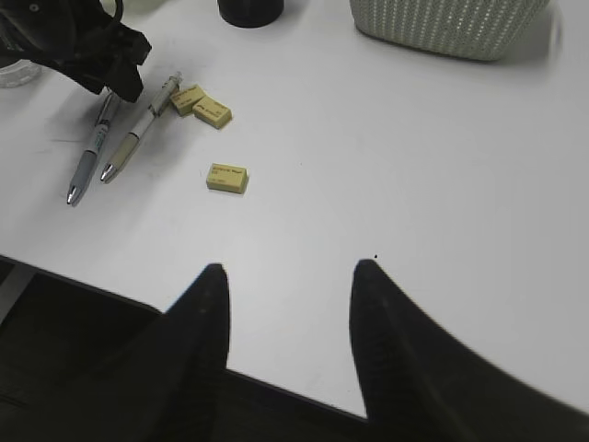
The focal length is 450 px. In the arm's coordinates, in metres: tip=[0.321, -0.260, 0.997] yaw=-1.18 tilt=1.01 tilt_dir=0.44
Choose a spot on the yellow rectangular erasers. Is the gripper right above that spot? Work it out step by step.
Yellow rectangular erasers: at (227, 177)
Spot straight below the gripper: (313, 417)
Gap right in the picture ~ -0.063 m
Gap up in the picture ~ 0.182 m
Picture right, in the arm's axes = (cos(yaw), sin(yaw)) = (cos(-1.18), sin(-1.18)) = (0.381, -0.925)
Picture up, in the arm's axes = (-sin(yaw), cos(yaw)) = (0.925, 0.381)
Move = gap right * picture right + gap up * picture up = -0.063 * (0.381, -0.925) + 0.182 * (0.925, 0.381) = (0.144, 0.128) m
Target = tip + move = (0.321, -0.260) + (0.144, 0.128) = (0.465, -0.132) m
Distance to move = sqrt(0.144**2 + 0.128**2) = 0.193 m
Lined up (within 0.02 m)? 0.193 >= 0.02, so no
